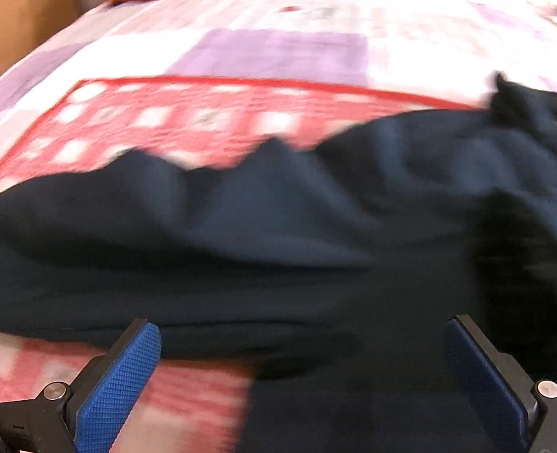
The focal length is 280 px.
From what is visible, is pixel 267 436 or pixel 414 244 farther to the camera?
pixel 414 244

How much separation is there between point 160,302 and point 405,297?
134mm

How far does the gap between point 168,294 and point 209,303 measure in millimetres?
25

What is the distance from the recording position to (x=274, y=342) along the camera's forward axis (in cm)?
13.7

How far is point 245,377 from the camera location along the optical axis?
141mm

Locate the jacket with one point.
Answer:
(257, 237)

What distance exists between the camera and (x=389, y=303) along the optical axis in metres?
0.14

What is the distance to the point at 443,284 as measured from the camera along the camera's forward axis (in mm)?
143

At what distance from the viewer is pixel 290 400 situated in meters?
0.12

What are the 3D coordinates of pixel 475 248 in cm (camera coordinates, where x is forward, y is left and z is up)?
(15.1, -12.6, -1.6)

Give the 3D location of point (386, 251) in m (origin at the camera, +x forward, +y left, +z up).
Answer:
(0.157, -0.063, -0.015)

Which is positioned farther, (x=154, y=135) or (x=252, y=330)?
(x=154, y=135)

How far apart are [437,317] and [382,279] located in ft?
0.13

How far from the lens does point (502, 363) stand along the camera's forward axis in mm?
57

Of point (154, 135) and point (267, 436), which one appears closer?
point (267, 436)

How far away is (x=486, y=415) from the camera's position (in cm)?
5.3

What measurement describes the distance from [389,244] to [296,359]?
0.09 metres

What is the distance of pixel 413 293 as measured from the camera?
0.469 ft
